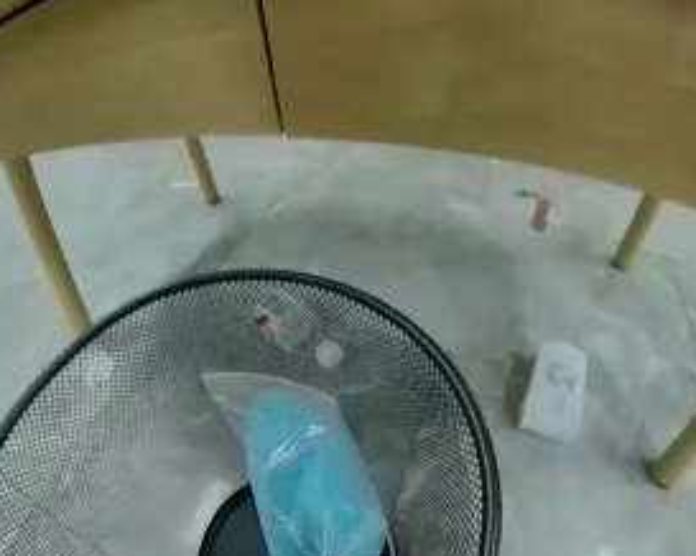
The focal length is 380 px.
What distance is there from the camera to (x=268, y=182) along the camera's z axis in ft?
2.913

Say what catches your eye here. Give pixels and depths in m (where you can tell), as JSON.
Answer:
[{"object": "blue plastic packet", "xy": [302, 470], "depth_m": 0.113}, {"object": "mesh trash bin", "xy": [65, 450]}]

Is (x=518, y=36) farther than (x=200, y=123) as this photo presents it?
No

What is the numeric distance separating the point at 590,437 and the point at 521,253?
348mm

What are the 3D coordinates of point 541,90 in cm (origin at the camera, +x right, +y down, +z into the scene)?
(8.9, -9.0, 17.2)

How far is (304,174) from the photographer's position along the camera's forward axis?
900mm

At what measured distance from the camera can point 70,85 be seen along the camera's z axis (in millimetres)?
242

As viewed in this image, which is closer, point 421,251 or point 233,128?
point 233,128

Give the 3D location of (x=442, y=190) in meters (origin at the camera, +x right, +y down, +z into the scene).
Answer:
(0.197, -0.189, 0.829)

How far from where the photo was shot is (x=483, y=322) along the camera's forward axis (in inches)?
21.26

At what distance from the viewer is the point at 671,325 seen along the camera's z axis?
533mm

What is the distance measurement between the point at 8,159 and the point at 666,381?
2.761 feet

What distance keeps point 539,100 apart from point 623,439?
1.402 feet

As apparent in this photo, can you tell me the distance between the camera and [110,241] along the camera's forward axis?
0.766 m

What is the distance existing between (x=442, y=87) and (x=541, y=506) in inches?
15.57

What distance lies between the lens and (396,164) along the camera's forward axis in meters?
0.922

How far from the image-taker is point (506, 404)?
0.437m

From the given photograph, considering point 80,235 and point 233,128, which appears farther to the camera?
point 80,235
